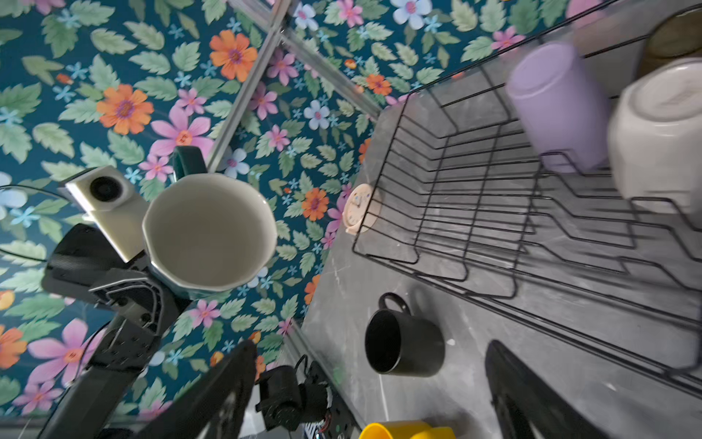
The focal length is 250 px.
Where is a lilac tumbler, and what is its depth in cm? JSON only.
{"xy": [559, 99], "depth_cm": 23.8}
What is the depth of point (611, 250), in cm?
27.1
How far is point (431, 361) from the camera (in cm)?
35.7
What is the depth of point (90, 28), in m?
0.526
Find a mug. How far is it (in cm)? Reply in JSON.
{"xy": [208, 226], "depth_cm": 18.8}
